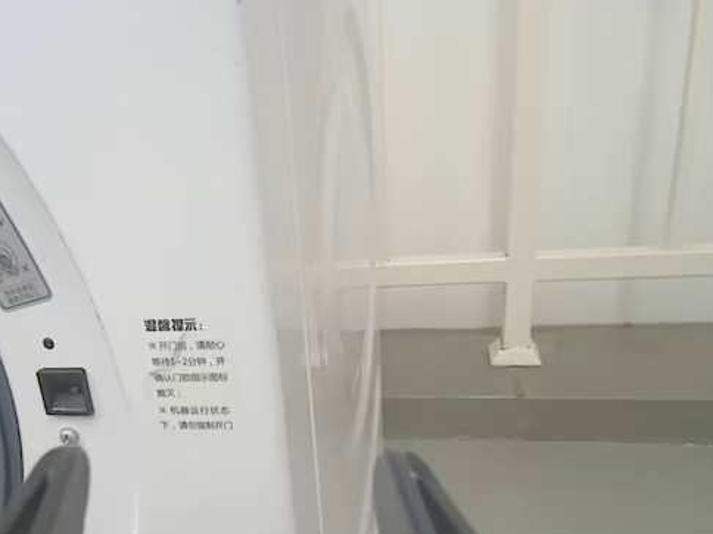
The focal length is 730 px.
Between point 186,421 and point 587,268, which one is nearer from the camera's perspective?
point 186,421

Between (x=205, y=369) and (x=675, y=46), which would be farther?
(x=675, y=46)

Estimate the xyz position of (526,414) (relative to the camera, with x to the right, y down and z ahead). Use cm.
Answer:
(23.0, 20.7, 105.4)

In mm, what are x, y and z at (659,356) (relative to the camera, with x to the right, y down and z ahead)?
(430, 135, 1148)

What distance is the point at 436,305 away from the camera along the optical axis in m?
1.185

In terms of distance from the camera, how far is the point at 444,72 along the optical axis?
105.8 cm

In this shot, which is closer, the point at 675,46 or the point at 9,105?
the point at 9,105

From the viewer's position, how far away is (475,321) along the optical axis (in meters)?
1.186

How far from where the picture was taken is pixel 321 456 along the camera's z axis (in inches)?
12.41

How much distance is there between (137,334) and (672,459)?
0.934 meters

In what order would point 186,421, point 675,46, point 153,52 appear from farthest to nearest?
1. point 675,46
2. point 186,421
3. point 153,52

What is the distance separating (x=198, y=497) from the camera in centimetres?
27.2

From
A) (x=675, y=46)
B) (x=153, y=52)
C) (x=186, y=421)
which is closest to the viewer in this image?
(x=153, y=52)

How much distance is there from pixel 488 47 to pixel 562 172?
0.676 ft

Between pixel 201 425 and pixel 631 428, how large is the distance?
91.1 cm

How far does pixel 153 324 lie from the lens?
25.0cm

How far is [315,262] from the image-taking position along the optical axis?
1.004 feet

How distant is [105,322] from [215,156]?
0.074 m

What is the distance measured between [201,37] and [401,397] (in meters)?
0.882

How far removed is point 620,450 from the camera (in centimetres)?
103.9

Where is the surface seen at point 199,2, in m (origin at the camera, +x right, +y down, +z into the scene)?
(-0.046, -0.077, 0.216)

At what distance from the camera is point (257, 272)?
9.51 inches

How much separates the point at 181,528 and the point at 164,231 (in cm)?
12.4
